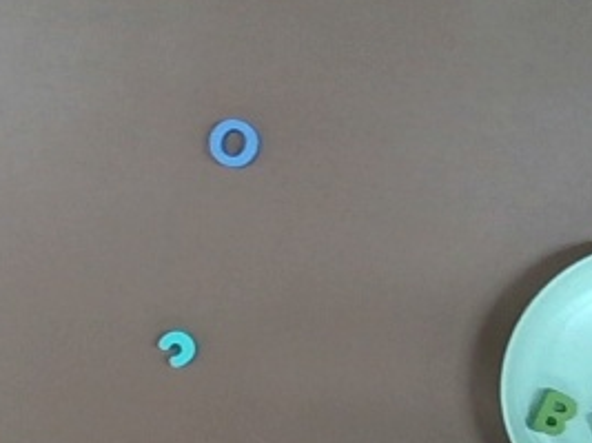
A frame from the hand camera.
Q: Judge whether the surface at x=236, y=300 lies more than 100 centimeters away from the camera.
A: no
Q: Give the depth of the surface at x=118, y=382 relative to the camera.
A: approx. 59.9 centimeters
Q: Find the depth of the surface at x=23, y=76.
A: approx. 57.9 centimeters
Q: At what distance from the camera does the surface at x=231, y=96 appear?
A: approx. 59.8 centimeters
Q: Now find how far the surface at x=23, y=76 is from the surface at x=231, y=96.
A: approx. 14.4 centimeters
Q: Looking at this photo, what's the depth of the surface at x=253, y=269?
A: approx. 60.7 centimeters
Q: From this vantage point, how far off is the surface at x=309, y=244?
A: approx. 61.1 centimeters
